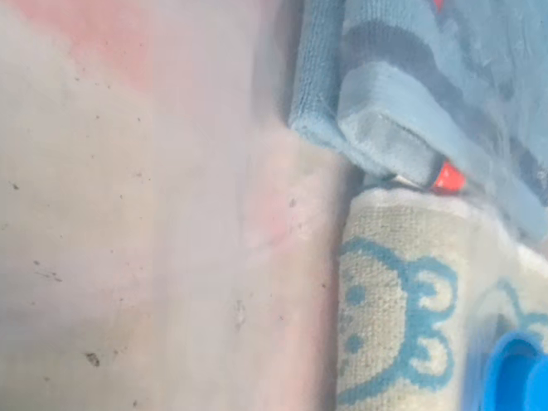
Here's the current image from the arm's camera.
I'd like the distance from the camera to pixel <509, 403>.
17.8cm
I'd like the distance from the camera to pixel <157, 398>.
13.7cm
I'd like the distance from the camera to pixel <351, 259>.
18.2cm
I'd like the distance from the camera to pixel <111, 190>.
14.3cm
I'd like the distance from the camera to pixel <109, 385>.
13.0cm
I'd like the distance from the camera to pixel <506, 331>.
20.2cm
